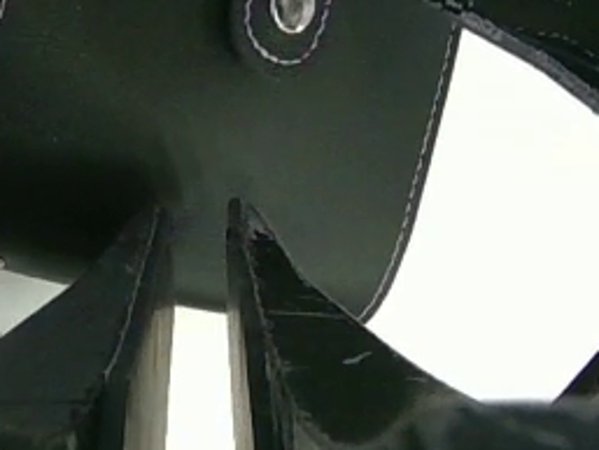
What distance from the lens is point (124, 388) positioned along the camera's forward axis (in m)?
0.08

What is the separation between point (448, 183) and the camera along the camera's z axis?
229 mm

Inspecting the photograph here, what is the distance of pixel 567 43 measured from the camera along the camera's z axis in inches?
5.37

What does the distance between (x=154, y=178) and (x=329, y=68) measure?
0.04 m

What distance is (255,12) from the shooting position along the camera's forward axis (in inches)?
5.85

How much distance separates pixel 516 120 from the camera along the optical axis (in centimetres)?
24.2

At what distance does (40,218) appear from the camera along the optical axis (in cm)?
13.5

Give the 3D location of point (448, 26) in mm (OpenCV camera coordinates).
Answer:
(31, -41, 190)

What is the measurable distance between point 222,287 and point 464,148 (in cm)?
8.9

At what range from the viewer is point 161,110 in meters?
0.14

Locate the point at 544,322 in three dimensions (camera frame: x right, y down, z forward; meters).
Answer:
(0.069, 0.027, 0.277)

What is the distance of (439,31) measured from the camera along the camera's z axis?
0.19 meters

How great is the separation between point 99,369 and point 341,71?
0.328 feet

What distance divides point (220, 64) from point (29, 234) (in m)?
0.04

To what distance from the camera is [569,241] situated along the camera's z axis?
0.28 meters

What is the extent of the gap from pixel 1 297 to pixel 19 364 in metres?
0.07

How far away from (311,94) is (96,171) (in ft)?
0.15

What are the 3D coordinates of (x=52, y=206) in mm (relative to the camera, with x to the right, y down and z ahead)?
(-38, -3, 136)
